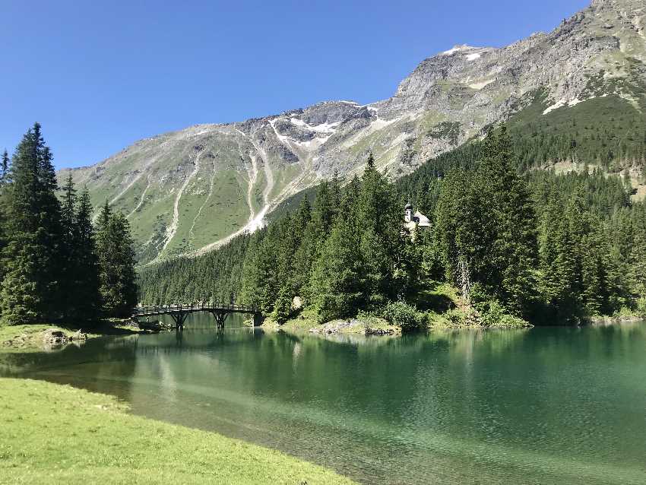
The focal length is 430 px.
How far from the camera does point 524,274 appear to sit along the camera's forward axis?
7719 centimetres

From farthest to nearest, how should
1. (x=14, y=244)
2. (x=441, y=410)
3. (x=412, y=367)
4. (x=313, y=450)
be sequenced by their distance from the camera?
(x=14, y=244)
(x=412, y=367)
(x=441, y=410)
(x=313, y=450)

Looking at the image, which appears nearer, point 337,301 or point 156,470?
point 156,470

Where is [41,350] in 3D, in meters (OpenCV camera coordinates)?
(-36.16, 13.91, 55.31)

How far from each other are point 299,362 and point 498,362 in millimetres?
20844

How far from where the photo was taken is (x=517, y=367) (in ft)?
137

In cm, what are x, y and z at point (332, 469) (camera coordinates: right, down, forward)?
(43, 1034, 1962)

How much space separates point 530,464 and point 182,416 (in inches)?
799

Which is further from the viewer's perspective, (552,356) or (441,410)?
(552,356)

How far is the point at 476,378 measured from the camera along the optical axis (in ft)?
122

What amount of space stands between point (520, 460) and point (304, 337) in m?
54.7

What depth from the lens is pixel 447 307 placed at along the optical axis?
7900cm

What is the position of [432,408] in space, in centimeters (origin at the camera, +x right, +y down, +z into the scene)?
(742, 1130, 2931)

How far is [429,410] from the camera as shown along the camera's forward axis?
29000 millimetres

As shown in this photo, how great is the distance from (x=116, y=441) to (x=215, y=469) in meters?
5.02

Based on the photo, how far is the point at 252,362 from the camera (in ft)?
162

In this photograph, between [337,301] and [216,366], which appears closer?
[216,366]

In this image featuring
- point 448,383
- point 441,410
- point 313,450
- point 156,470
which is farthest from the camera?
point 448,383

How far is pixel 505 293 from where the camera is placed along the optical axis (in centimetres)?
7850

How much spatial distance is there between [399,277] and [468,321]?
1459 centimetres

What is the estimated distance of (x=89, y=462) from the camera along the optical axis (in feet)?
51.5

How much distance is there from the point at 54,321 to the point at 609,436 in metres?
72.5

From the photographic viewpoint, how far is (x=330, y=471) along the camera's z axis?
750 inches
